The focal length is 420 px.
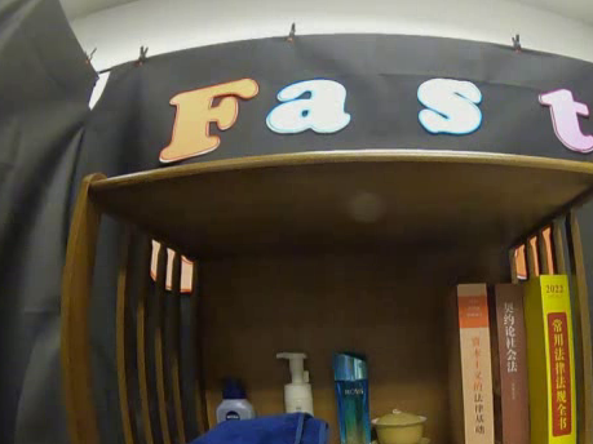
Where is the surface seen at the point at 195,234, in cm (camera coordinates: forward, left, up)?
(63.4, 15.3, -1.4)

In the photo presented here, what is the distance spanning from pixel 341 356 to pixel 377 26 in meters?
1.579

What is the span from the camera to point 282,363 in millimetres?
692

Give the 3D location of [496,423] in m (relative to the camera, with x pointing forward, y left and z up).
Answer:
(0.445, -0.254, -0.299)

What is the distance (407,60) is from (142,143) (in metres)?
0.986

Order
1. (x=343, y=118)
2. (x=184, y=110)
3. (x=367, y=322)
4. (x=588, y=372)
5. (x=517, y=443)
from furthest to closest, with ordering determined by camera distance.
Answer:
(x=184, y=110)
(x=343, y=118)
(x=367, y=322)
(x=517, y=443)
(x=588, y=372)

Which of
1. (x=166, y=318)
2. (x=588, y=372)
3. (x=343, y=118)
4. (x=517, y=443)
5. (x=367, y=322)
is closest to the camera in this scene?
(x=588, y=372)

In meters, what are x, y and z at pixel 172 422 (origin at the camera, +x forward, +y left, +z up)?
(0.554, 0.207, -0.318)

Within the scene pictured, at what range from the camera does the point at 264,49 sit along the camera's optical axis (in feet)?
5.243

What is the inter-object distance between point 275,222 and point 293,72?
1.110 metres

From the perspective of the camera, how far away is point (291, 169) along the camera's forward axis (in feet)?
1.451

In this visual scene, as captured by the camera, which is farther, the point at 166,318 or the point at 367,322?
the point at 367,322

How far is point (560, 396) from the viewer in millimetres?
380

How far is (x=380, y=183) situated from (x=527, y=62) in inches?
52.55

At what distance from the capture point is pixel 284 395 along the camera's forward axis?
0.637m

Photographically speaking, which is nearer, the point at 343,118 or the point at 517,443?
the point at 517,443

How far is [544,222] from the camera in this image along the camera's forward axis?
0.541m

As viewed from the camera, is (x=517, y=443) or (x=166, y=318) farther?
(x=166, y=318)

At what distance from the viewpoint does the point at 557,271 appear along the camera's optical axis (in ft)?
1.592

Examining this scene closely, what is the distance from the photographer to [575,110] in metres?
1.210

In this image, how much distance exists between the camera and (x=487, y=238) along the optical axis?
24.96 inches

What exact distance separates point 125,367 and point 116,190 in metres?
0.241

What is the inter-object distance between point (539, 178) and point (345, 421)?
49.3cm
